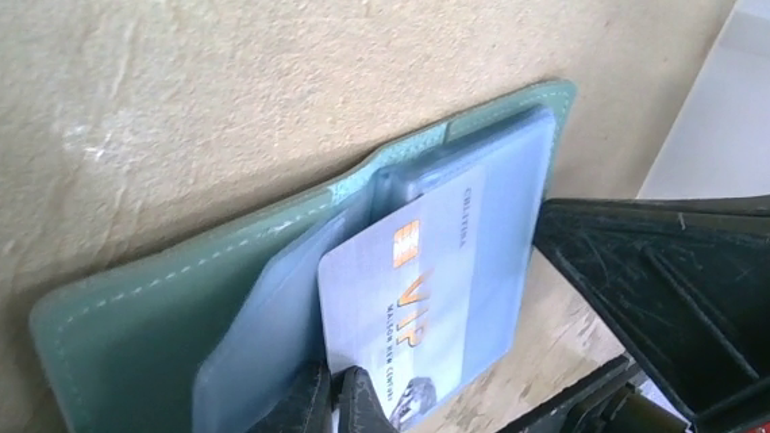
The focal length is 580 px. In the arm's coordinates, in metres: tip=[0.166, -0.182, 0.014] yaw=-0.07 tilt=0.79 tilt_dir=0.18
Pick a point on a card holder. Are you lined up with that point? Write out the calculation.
Card holder: pixel (130, 326)
Going straight down, the gripper lands at: (309, 354)
Offset right in the image ≈ -0.044 m
Offset up in the image ≈ 0.041 m
Image right, in the arm's axes = (cos(yaw), sin(yaw)) = (cos(-0.07), sin(-0.07)) = (0.998, -0.070)
Image up, in the arm's axes = (-sin(yaw), cos(yaw)) = (0.070, 0.998)
Move = offset right × image right + offset up × image up = -0.044 × (0.998, -0.070) + 0.041 × (0.070, 0.998) = (-0.041, 0.044) m
New position = tip + move = (0.166, -0.182) + (-0.041, 0.044) = (0.125, -0.138) m
Length of the move = √((-0.041)² + 0.044²) = 0.060 m
Lined up (within 0.02 m)? 0.060 ≥ 0.02, so no
